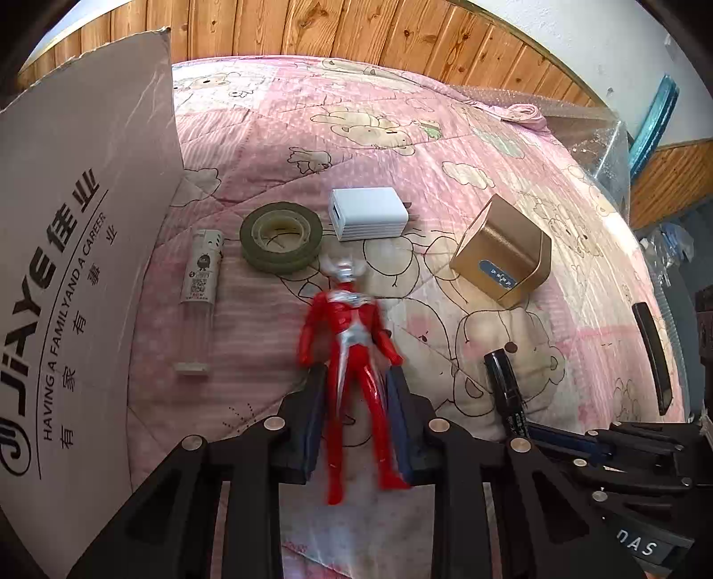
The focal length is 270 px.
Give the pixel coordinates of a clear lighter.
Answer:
(200,285)

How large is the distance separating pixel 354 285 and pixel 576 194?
486 mm

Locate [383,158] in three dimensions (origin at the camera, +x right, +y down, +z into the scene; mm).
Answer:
(25, -128, 220)

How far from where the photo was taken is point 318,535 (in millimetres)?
85

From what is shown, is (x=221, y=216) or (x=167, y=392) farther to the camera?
(x=221, y=216)

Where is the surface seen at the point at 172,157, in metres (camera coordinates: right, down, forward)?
(-0.124, -0.098, 0.135)

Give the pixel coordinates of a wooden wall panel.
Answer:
(401, 35)

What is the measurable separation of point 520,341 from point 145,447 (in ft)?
0.725

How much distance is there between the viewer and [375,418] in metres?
0.108

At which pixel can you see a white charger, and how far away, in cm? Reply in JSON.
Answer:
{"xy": [367, 214], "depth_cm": 15.5}

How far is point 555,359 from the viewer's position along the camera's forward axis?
158mm

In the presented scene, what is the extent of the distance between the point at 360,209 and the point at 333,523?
165mm

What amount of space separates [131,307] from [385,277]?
142 millimetres

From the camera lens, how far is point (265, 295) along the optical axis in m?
0.135

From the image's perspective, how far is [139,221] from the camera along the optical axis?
10.6cm

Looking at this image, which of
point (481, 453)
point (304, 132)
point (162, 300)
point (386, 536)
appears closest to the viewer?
point (481, 453)

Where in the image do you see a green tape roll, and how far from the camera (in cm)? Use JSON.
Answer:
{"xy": [280, 240], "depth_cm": 14.9}

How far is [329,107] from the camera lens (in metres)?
0.262

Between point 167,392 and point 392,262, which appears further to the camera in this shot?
point 392,262

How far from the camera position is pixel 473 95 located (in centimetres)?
42.3

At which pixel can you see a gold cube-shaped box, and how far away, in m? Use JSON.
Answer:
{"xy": [501, 256], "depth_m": 0.142}

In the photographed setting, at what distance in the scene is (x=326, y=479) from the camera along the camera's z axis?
0.099 metres
